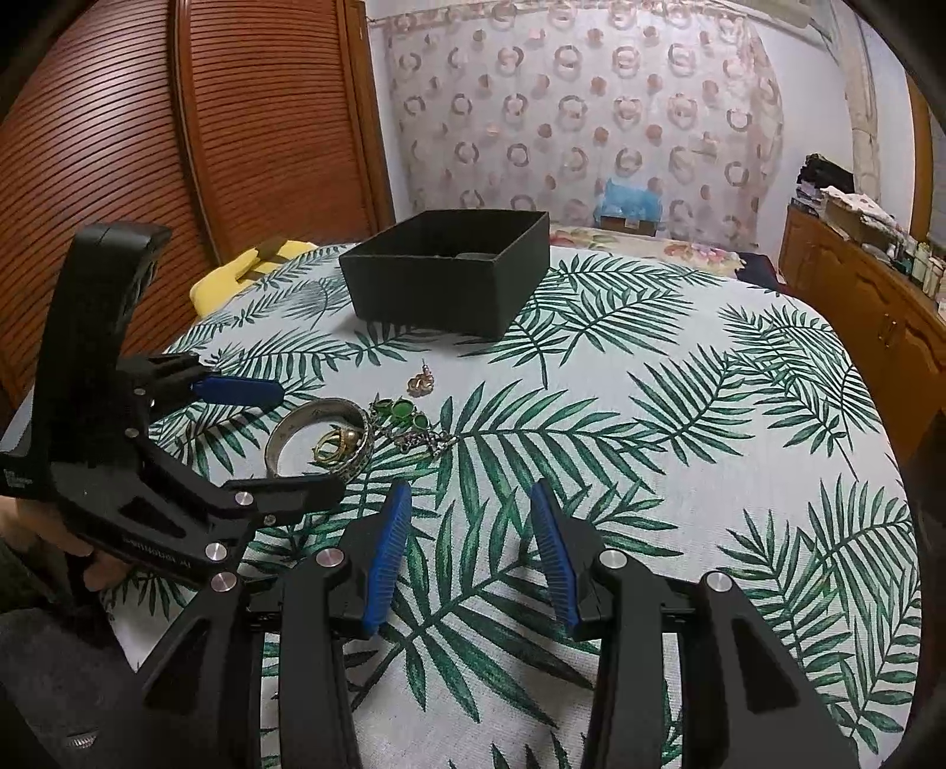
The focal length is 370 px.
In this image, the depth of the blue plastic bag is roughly 168.2 cm.
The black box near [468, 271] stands 5.6 cm high.
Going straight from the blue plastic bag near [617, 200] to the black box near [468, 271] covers 196.6 cm.
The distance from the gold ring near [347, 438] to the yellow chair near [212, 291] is 61.4 cm.
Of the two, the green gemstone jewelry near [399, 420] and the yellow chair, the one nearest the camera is the green gemstone jewelry.
